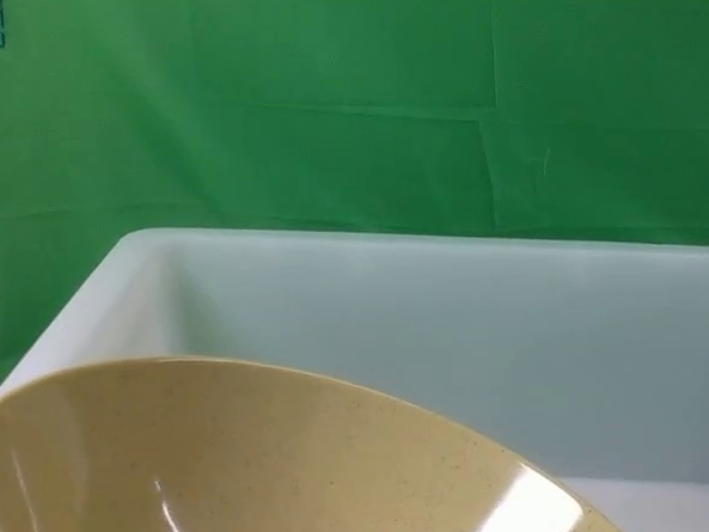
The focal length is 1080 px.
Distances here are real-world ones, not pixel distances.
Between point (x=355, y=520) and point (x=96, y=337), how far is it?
Approximately 0.178 m.
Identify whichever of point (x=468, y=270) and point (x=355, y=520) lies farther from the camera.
Point (x=468, y=270) is farther.
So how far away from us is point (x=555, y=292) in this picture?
The depth is 0.628 m.
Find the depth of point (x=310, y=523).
Depth: 0.382 m.
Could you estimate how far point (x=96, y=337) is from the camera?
It's 0.504 m away.
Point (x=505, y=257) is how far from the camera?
0.625 m, roughly.
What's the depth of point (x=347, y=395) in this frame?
About 0.406 m.
